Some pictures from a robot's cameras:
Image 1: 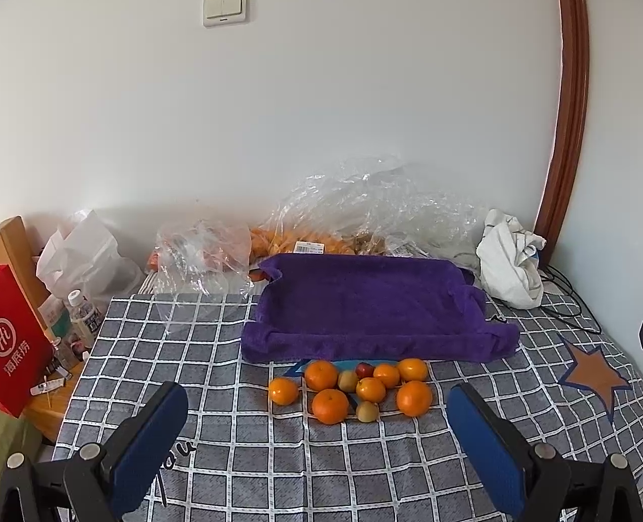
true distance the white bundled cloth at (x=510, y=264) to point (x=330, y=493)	479 mm
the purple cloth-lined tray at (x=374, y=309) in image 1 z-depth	479 mm
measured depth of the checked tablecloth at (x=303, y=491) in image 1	236 mm
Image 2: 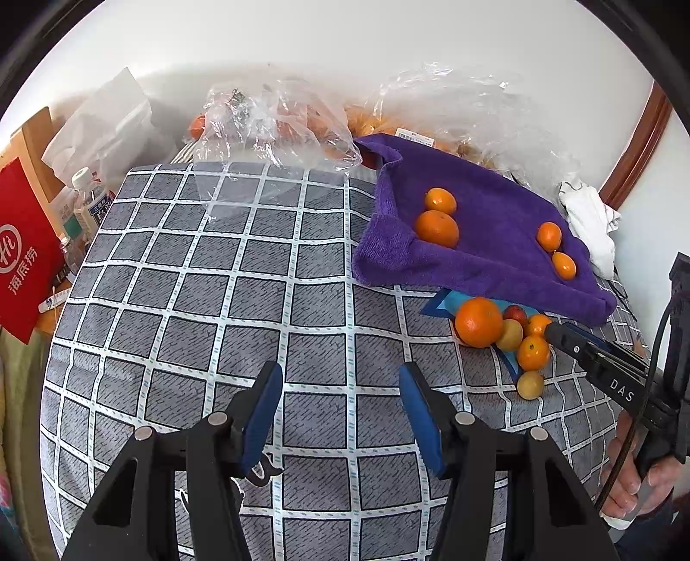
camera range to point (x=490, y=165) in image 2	333 mm
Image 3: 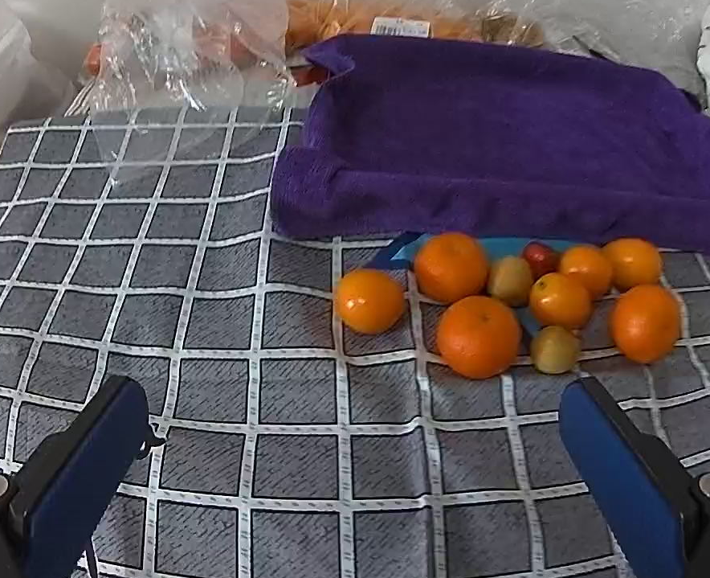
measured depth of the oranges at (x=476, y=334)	225 mm
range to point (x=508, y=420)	224 mm
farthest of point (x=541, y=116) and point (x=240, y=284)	point (x=541, y=116)
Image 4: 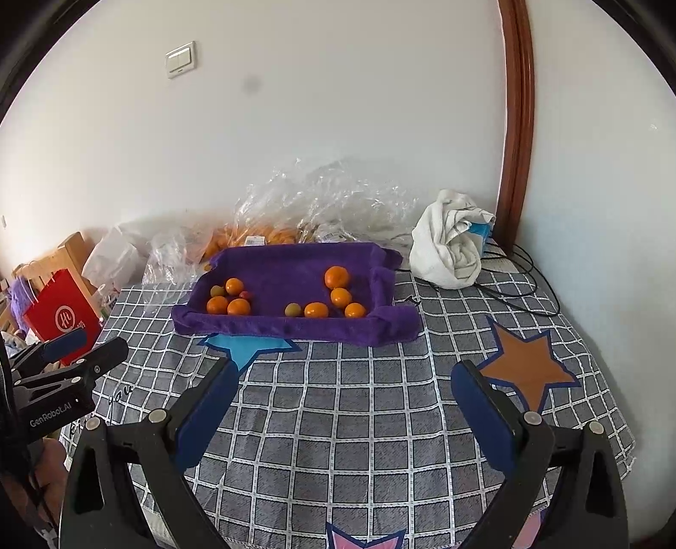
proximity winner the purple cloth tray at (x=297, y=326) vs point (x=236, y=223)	the purple cloth tray at (x=297, y=326)
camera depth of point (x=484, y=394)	77 mm
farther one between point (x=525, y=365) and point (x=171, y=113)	point (x=171, y=113)
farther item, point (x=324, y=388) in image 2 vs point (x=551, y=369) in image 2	point (x=551, y=369) in image 2
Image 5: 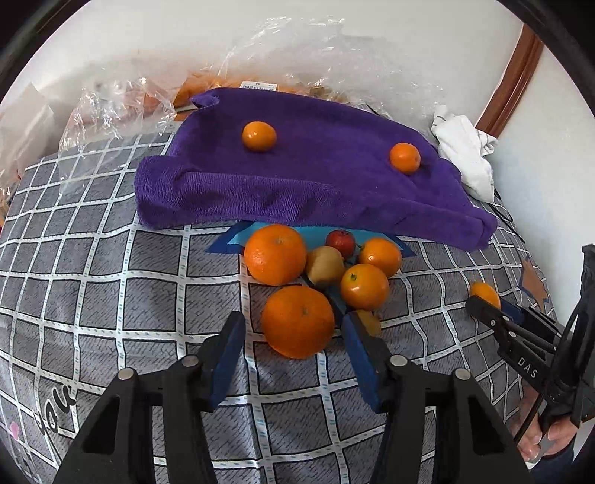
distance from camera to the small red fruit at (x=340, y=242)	159 mm
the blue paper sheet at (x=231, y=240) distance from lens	157 mm
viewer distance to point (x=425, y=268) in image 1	557 mm
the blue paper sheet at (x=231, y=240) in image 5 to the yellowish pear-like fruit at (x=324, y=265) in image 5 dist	67 mm
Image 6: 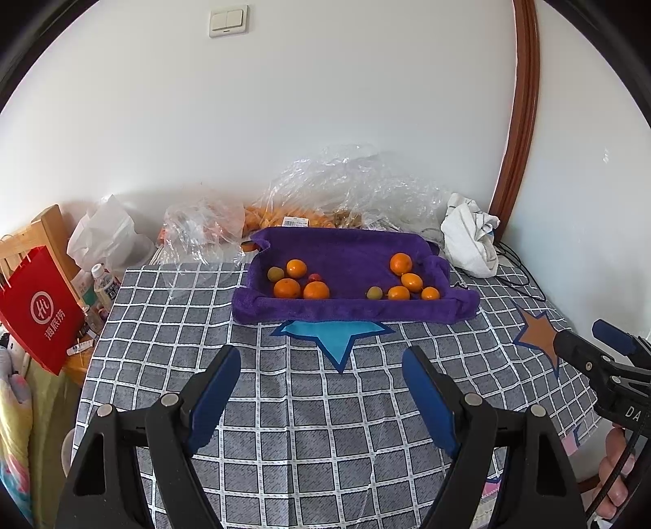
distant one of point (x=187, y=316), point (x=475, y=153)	point (x=475, y=153)
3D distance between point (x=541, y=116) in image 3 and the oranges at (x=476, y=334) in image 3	250 mm
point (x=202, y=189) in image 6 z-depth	554 mm
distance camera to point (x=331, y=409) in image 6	265 mm
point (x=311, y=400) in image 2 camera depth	147 mm
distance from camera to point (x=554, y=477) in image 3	205 mm
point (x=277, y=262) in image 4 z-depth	536 mm
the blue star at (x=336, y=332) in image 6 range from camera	356 mm
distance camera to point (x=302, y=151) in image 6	532 mm
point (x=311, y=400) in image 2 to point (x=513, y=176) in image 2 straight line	450 mm
